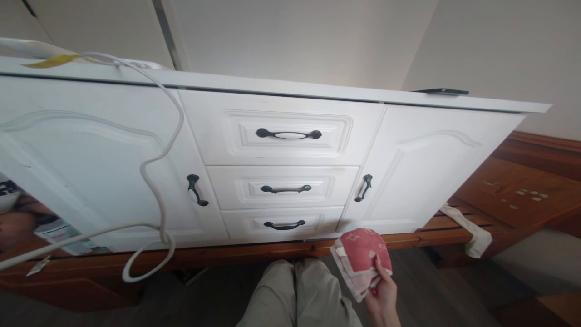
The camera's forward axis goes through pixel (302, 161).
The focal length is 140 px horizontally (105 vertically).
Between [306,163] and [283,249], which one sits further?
[283,249]

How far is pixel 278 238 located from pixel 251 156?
0.478 m

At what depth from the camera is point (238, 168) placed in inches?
13.85

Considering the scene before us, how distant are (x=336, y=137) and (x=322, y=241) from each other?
583mm

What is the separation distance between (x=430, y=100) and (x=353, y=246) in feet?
1.606

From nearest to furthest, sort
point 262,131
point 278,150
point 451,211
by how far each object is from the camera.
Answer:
point 262,131, point 278,150, point 451,211

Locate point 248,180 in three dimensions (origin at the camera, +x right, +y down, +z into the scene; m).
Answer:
(-0.146, 0.068, 0.380)

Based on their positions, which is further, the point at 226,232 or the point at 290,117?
the point at 226,232

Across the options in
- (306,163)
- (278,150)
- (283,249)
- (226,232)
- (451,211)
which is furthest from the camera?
(451,211)

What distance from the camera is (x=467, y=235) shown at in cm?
73.8

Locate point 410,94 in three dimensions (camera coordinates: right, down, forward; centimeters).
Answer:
(21.6, -17.6, 28.0)

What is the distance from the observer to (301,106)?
277mm

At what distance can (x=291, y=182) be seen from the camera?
400 mm

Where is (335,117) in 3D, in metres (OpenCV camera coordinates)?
(0.069, -0.123, 0.299)

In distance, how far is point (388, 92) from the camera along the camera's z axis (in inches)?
10.80

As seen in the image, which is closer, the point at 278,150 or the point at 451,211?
the point at 278,150

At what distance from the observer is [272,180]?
38.8 cm

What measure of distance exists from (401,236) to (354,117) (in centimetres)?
81.0

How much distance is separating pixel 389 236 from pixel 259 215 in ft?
2.156

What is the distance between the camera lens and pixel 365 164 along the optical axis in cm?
38.9

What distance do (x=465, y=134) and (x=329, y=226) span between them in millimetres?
573

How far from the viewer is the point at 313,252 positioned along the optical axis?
0.618m

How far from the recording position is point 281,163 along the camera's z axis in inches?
14.05
